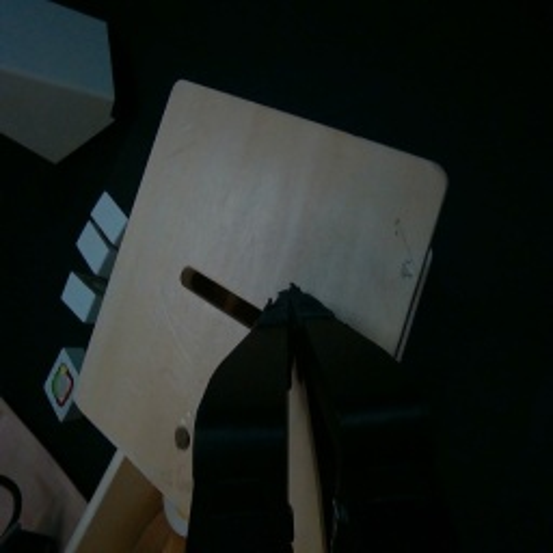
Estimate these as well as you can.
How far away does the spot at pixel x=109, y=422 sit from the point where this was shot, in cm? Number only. 13.5
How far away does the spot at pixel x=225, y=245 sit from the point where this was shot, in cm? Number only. 13.8
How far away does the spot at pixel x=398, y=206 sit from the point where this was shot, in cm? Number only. 12.2
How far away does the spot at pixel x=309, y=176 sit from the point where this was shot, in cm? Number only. 13.2
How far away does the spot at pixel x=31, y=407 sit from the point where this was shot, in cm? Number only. 34.1
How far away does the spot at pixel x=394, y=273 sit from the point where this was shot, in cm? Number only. 11.9
